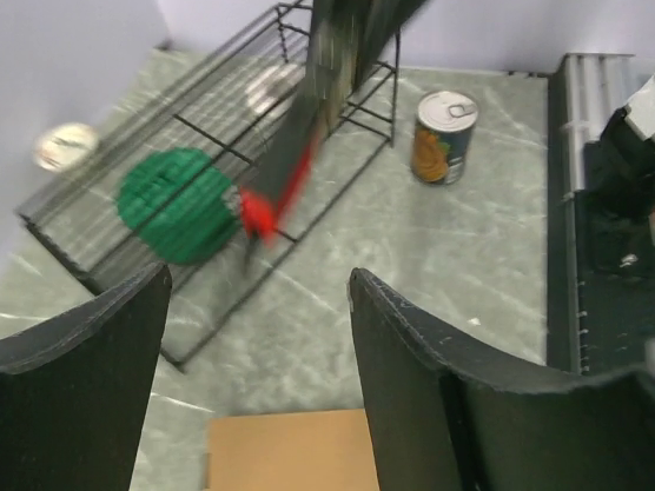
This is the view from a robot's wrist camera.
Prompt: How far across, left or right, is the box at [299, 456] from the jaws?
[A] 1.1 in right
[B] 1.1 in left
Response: A

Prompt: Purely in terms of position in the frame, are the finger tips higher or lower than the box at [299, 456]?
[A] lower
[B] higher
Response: B

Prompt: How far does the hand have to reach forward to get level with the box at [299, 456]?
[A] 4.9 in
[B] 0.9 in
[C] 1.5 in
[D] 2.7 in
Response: B

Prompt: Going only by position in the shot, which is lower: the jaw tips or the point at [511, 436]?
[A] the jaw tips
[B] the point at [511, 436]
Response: B

